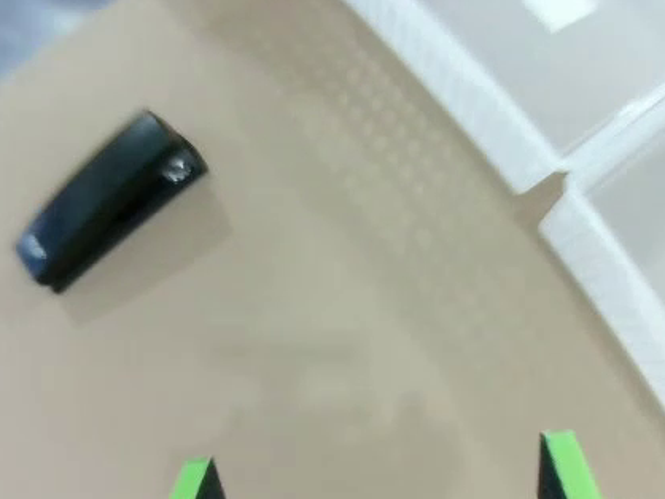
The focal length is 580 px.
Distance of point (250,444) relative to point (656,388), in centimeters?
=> About 24.2 centimeters
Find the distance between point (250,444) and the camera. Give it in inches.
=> About 12.0 inches
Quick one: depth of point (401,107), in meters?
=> About 0.352 meters
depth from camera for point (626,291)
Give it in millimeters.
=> About 267 millimeters
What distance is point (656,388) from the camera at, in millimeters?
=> About 302 millimeters
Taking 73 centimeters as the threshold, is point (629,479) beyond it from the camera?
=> No
